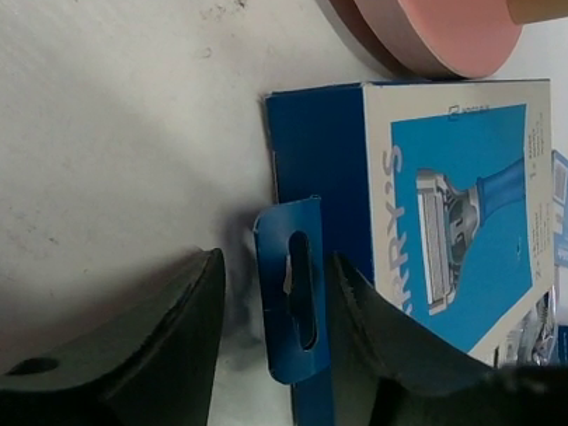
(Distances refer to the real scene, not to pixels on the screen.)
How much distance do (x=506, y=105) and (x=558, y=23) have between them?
0.763 ft

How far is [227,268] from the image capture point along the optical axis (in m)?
0.158

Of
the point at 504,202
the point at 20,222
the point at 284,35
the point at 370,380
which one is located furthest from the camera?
the point at 504,202

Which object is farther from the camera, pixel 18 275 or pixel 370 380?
pixel 18 275

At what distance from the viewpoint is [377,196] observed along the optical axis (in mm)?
151

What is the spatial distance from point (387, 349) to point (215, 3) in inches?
4.26

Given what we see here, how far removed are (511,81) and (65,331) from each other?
203 millimetres

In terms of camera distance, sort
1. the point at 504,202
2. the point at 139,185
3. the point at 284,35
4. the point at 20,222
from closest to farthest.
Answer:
1. the point at 20,222
2. the point at 139,185
3. the point at 284,35
4. the point at 504,202

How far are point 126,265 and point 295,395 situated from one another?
0.079m

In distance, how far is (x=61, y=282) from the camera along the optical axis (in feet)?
0.396

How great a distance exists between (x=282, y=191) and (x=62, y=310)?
2.84 inches

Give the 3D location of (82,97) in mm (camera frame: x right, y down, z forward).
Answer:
(-45, -26, 122)

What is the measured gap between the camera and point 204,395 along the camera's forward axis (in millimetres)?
114

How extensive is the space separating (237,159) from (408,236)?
5.7cm

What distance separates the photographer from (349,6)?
197 millimetres

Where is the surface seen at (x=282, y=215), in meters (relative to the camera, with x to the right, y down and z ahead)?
(0.000, 0.000, 0.148)

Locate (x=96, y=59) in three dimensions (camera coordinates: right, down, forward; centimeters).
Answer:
(-4.2, -3.5, 12.4)

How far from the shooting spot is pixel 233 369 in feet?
0.530

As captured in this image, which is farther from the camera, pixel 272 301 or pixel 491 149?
pixel 491 149

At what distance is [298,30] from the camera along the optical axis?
17.7 cm

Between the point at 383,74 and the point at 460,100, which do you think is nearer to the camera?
the point at 460,100

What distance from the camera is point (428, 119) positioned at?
0.175 m

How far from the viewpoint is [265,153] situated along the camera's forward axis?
168 millimetres
